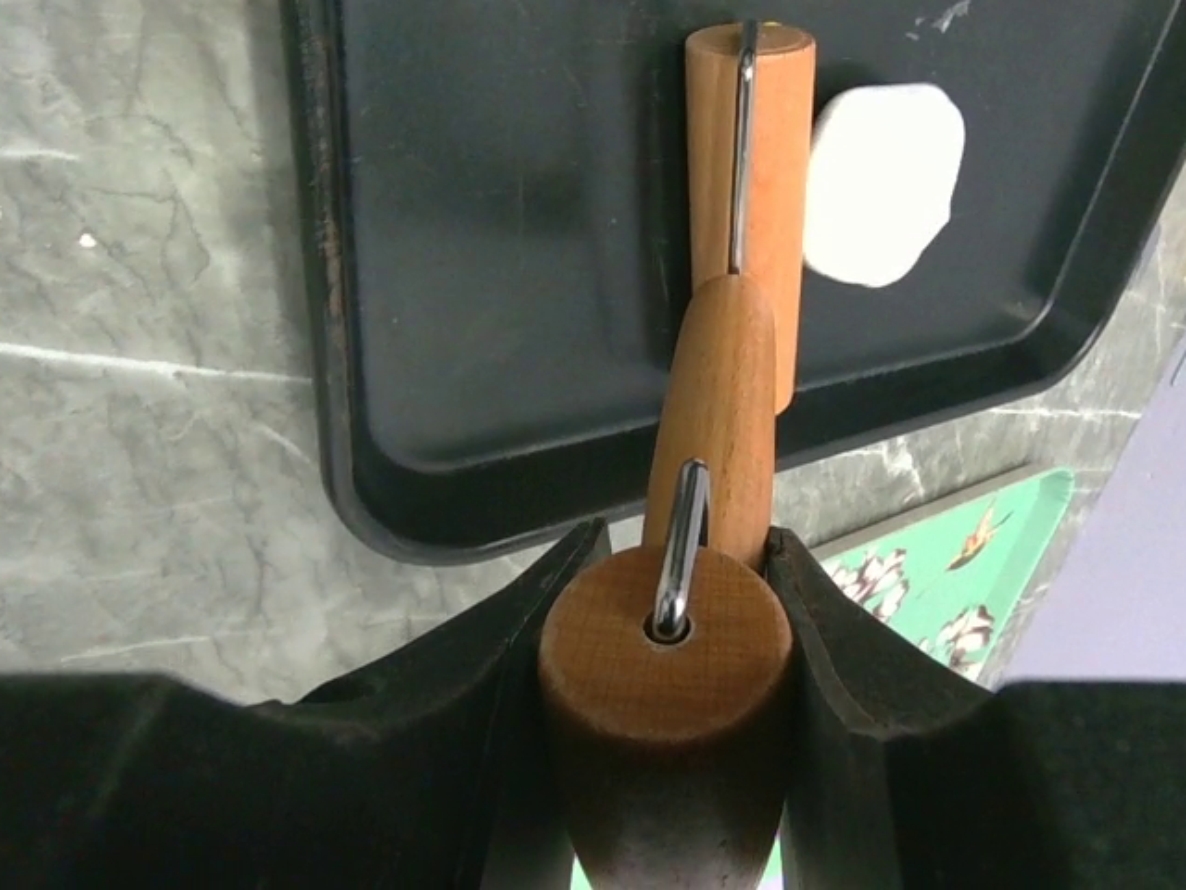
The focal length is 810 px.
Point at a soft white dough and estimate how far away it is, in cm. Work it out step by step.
Location: (892, 128)
Opposite edges: (866, 286), (896, 86)
Size in the image = √((896 − 866)² + (286 − 86)²) = 202 px
Real size ≈ 6.3 cm
Depth = focal length × real size ÷ size in the image = 810 × 6.3 ÷ 202 = 25.3 cm
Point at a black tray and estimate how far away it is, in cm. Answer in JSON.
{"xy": [488, 112], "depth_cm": 17.6}
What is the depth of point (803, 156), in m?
0.200
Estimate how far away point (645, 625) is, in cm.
9.7
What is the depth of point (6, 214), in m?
0.136
